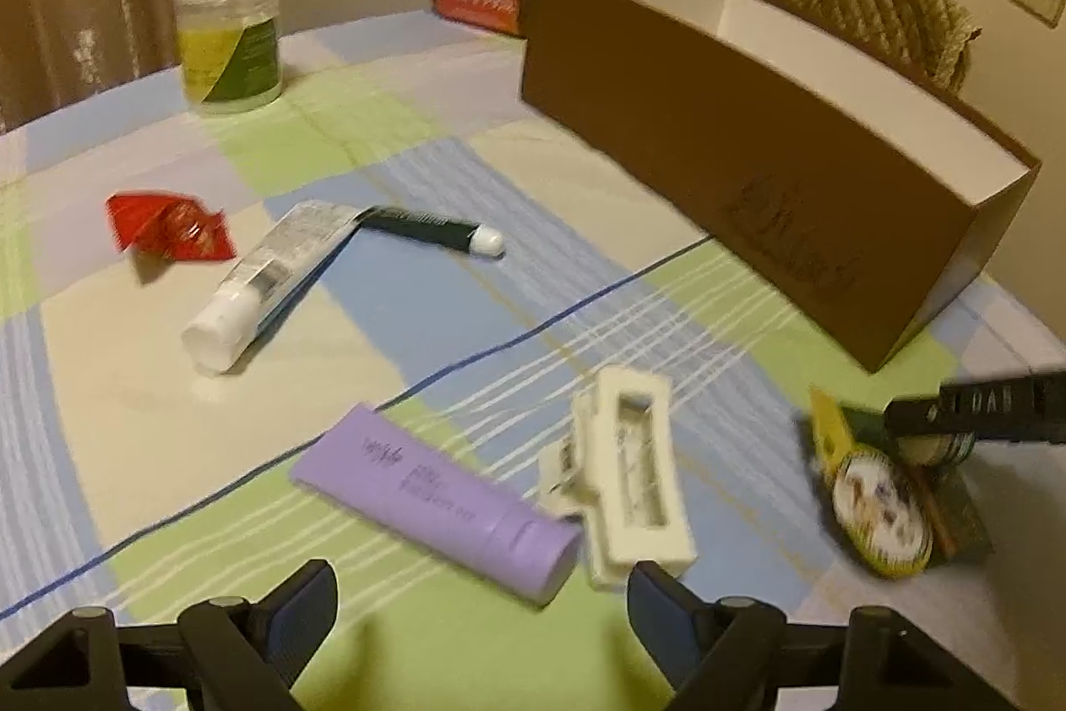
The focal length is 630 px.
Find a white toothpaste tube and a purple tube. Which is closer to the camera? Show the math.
White toothpaste tube: at (269, 276), depth ≈ 27.1 cm
Purple tube: at (433, 500), depth ≈ 21.0 cm
Compare the depths: 21.0 < 27.1
Closer: purple tube
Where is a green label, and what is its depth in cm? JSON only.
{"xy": [227, 45], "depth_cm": 36.7}
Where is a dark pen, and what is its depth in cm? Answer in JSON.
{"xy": [431, 226], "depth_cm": 32.2}
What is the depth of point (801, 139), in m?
0.273
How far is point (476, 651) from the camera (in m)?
0.199
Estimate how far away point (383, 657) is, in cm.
19.4
